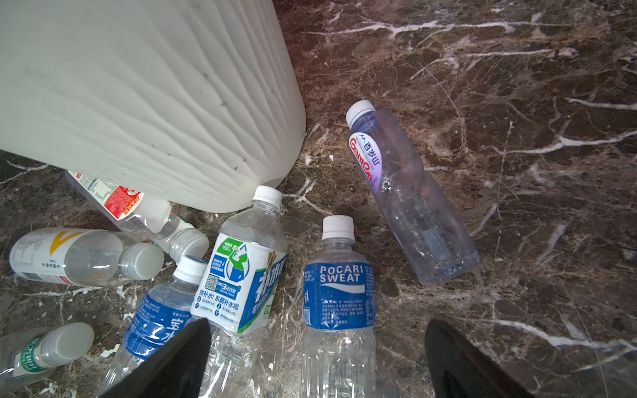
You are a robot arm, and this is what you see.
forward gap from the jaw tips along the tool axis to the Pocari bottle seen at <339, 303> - 2.4 inches
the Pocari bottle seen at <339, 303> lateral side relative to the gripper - Right
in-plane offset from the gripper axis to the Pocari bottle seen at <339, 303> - 0.8 inches to the right, then 2.1 inches down
